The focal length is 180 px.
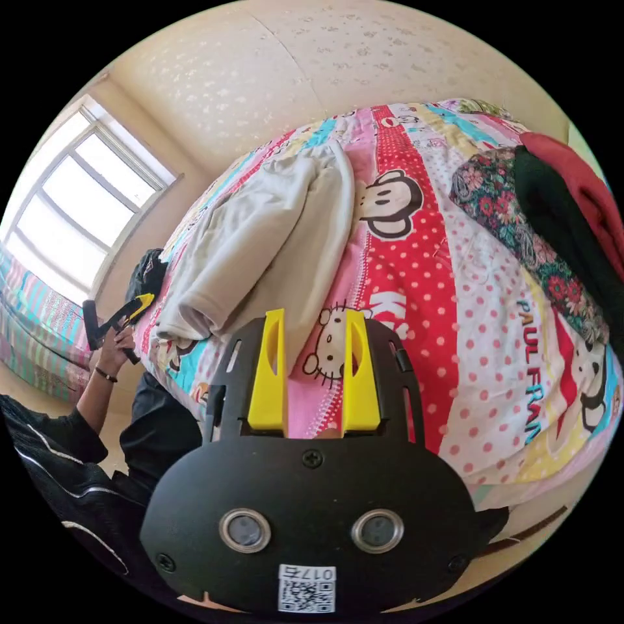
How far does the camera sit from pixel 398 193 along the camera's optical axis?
0.785 ft

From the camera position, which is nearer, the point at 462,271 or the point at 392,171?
the point at 462,271

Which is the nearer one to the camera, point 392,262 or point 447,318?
point 447,318

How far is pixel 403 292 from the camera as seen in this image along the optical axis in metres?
0.170

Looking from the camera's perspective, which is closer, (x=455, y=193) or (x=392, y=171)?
(x=455, y=193)

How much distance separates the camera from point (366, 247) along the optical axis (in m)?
0.227

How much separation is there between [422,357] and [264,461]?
14.1 cm

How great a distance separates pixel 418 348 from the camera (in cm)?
14.1

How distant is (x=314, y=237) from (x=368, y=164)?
287mm

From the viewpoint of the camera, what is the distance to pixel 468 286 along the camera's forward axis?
5.68 inches

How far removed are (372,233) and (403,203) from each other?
0.081 m

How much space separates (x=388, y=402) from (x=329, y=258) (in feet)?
0.624

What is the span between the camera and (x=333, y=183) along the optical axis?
0.292 meters

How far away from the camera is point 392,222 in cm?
22.3

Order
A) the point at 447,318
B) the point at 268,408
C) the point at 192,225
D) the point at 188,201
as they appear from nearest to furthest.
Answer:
the point at 268,408
the point at 447,318
the point at 192,225
the point at 188,201

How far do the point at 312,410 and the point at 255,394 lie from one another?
0.105 m

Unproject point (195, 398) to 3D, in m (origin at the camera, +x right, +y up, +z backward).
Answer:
(-0.179, -0.121, -0.231)

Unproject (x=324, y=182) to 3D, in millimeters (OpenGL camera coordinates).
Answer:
(23, 262, -294)

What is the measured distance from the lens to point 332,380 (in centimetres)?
16.1

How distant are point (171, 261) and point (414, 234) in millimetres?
880

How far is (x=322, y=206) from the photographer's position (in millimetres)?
271

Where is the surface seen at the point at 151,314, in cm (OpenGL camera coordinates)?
(-57.3, 1.6, -50.1)

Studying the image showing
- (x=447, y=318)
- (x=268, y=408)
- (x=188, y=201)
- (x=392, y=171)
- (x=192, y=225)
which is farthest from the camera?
(x=188, y=201)
